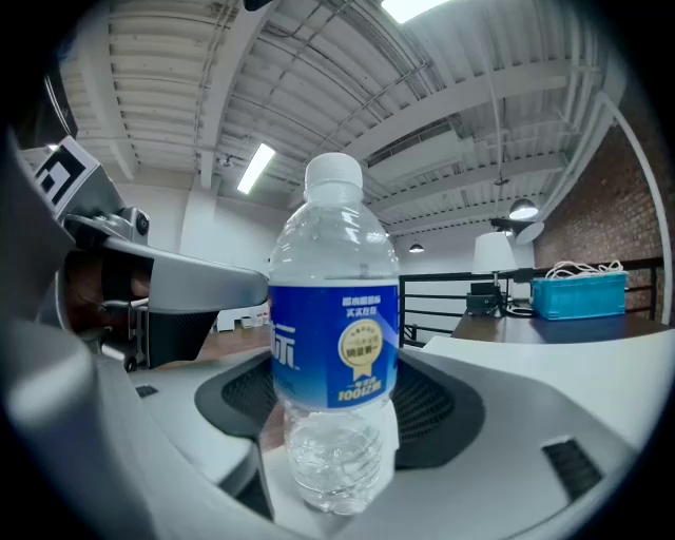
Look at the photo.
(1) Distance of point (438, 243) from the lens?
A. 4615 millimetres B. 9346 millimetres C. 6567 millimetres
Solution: A.
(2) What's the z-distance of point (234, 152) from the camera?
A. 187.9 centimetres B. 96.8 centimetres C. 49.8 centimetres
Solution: A.
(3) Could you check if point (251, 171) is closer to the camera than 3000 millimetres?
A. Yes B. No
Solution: A.
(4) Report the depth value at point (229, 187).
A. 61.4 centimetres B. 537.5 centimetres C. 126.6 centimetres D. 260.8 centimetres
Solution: D.
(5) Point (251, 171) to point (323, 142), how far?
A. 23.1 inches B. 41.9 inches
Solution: B.
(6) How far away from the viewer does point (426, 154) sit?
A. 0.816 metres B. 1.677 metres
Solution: B.
